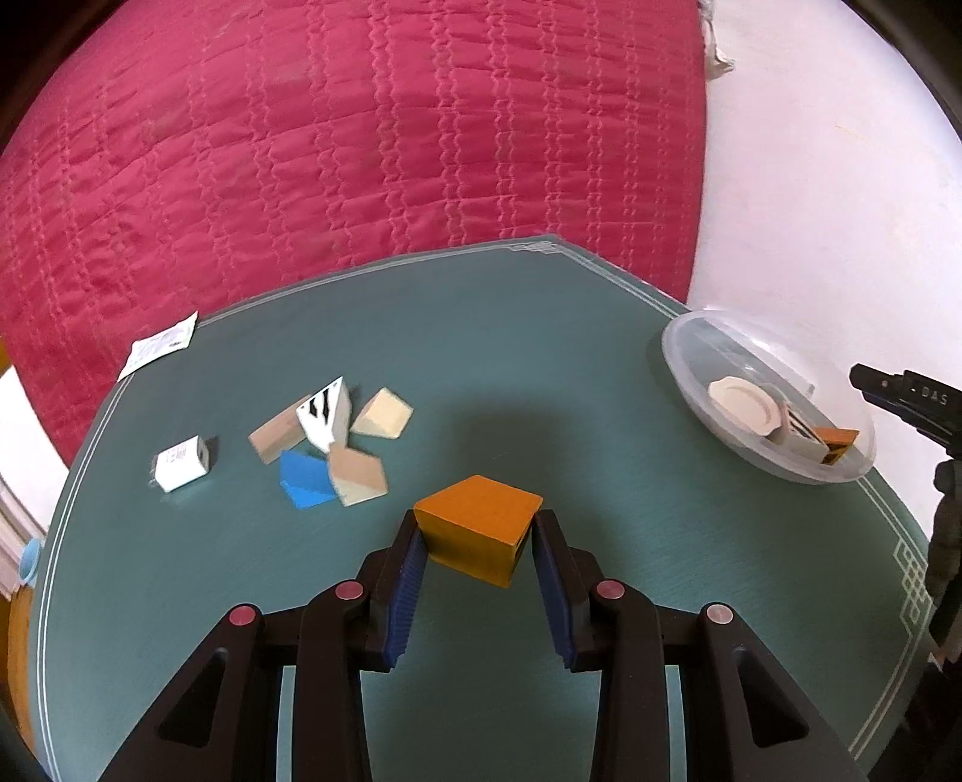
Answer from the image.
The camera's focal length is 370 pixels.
**Question:** From the camera's view, which of left or right makes the statement 'the paper slip lies to the ___ of the orange block at (475, 522)' true?
**Answer:** Left.

**Question:** Starting at the orange block at (475, 522) in the picture, which horizontal direction leads toward the paper slip, right or left?
**Answer:** Left.

**Question:** In a top-to-bottom list of what's in the photo, would the orange block at (475, 522) be placed after the paper slip?
**Answer:** Yes.

**Question:** Raising the minimum range of a depth filter until one of the blue block at (305, 479) or the paper slip is dropped, which goes first?
**Answer:** The blue block.

**Question:** Which has less clearance from the photo's bottom edge, the orange block at (475, 522) or the paper slip?
**Answer:** The orange block.

